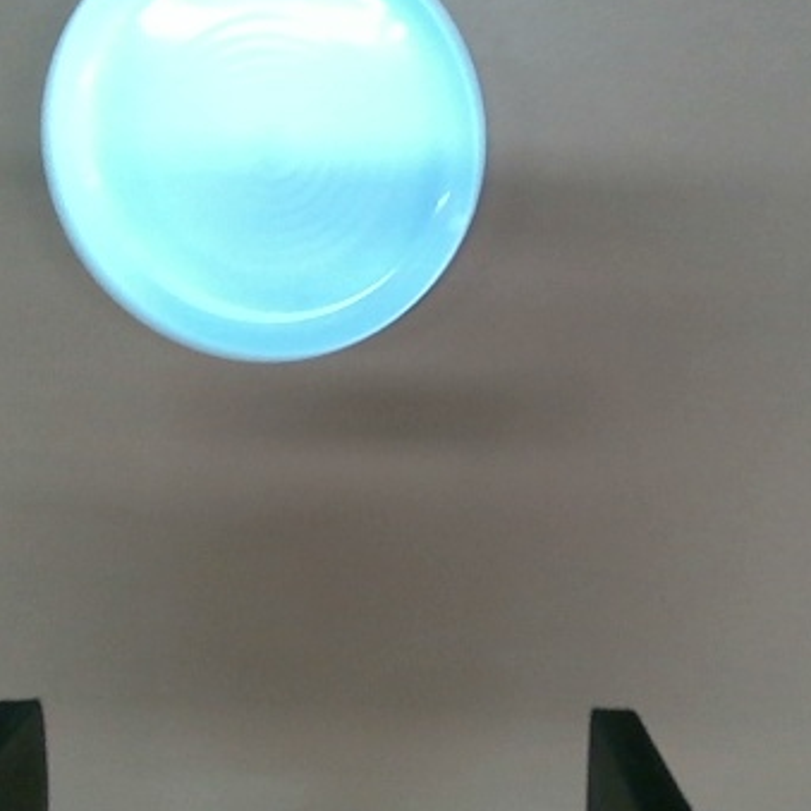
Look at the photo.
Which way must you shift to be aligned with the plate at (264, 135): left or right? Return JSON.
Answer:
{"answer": "left"}
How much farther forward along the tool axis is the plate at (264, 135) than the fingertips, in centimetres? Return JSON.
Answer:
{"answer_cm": 26.2}
